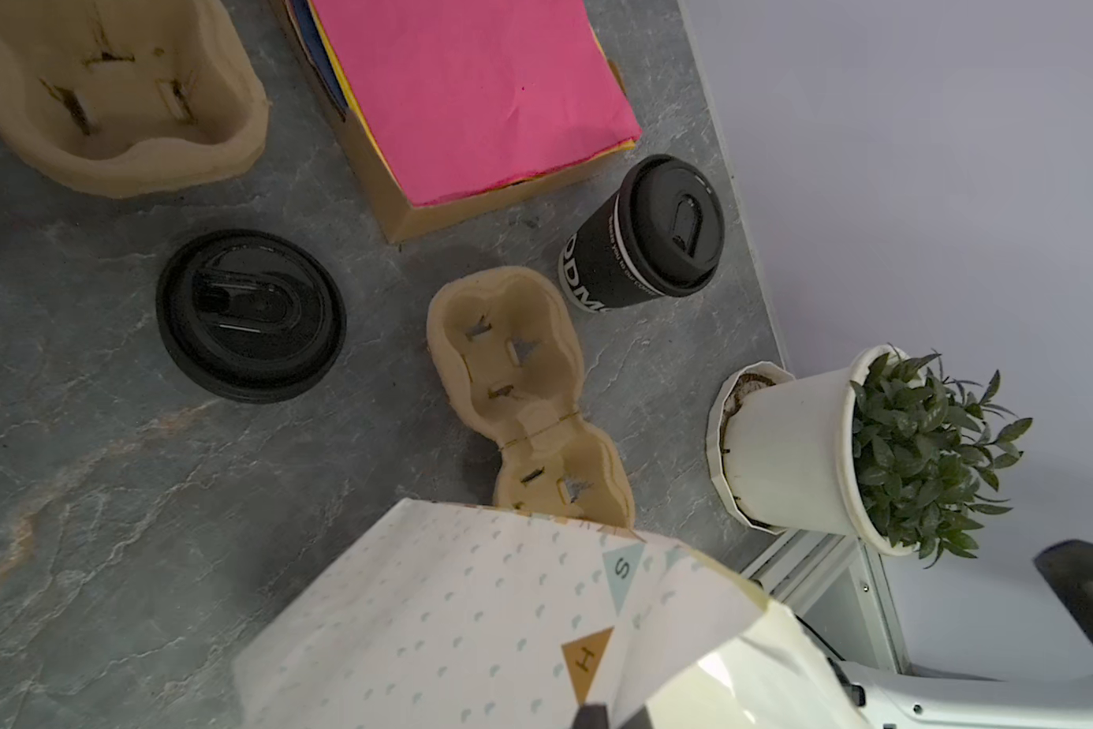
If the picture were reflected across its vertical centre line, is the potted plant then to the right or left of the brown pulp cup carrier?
Left.
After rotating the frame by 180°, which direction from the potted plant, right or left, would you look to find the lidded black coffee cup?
Right.
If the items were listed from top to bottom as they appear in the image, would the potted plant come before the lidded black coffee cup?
No.
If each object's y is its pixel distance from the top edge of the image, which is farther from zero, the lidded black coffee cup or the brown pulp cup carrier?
The brown pulp cup carrier.
